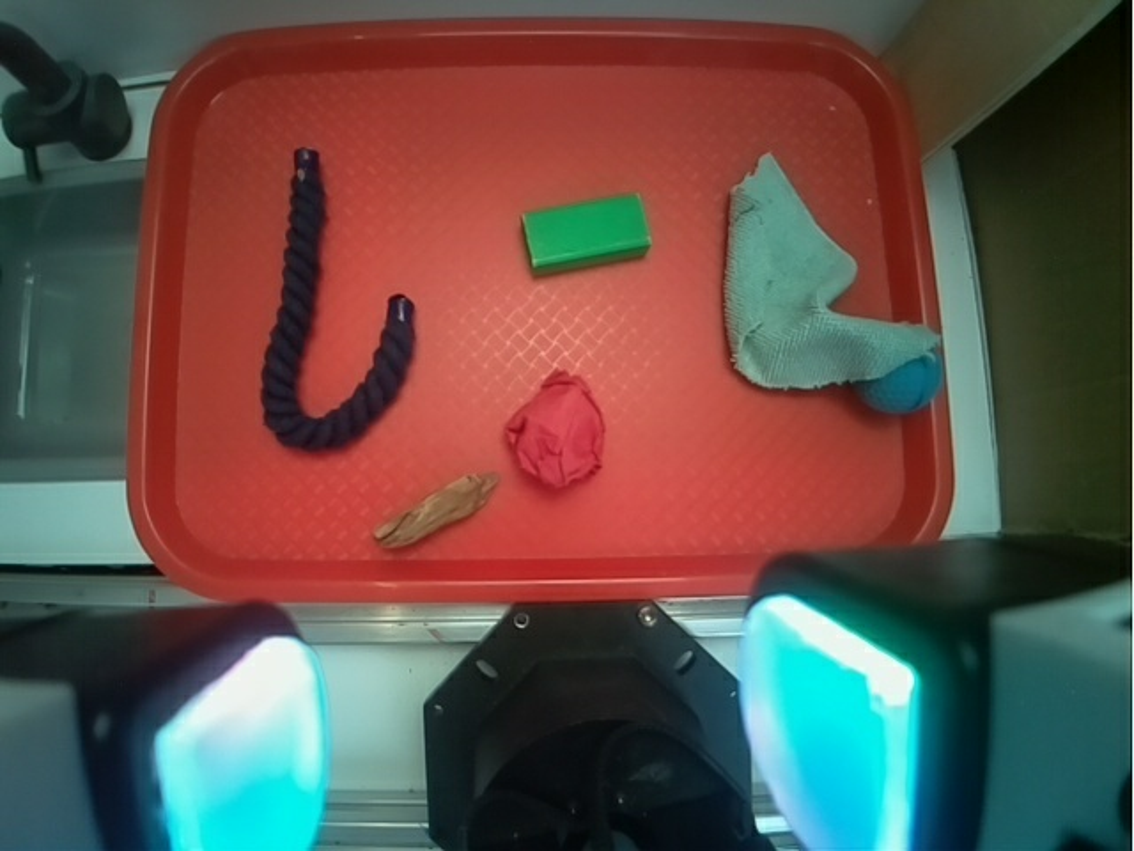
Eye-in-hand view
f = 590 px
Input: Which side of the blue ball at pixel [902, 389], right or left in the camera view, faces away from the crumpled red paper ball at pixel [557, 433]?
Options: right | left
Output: right
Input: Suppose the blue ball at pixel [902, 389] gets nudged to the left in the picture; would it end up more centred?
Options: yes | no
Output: yes
